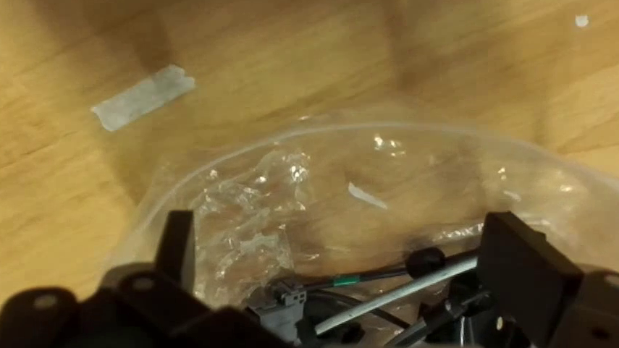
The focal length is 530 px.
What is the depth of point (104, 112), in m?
0.213
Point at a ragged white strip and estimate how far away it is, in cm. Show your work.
Pixel: (169, 83)
Edge pixels: (100, 121), (185, 74)
Size in the image = sqrt((185 - 100)**2 + (121 - 74)**2) = 97 px
True size ~ 4.0 cm
Depth = focal length * true size / size in the image = 530 * 4.0 / 97 = 21.9 cm
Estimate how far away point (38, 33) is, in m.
0.191
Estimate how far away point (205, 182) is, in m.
0.240
